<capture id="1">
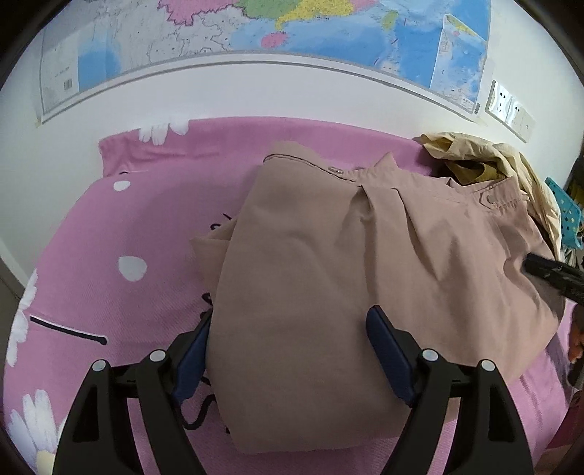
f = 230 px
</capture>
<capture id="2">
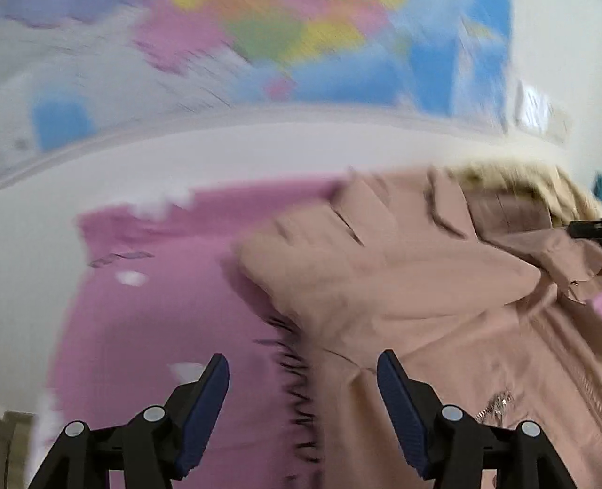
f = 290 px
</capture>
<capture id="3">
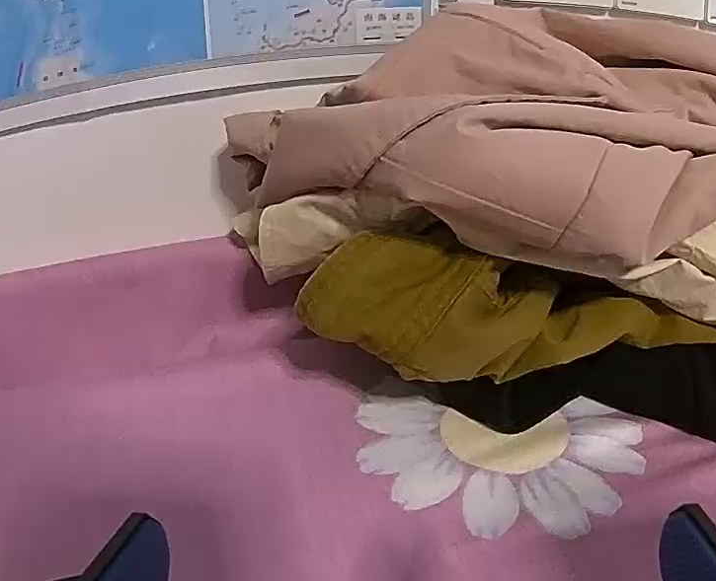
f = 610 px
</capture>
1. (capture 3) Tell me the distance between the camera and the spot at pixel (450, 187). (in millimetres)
265
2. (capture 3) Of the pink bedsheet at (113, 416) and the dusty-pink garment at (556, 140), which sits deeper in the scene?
pink bedsheet
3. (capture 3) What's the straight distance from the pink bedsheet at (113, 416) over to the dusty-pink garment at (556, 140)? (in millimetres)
268
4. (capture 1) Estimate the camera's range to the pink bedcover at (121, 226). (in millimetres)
172
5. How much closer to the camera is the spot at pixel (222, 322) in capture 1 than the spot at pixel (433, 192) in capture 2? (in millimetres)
284
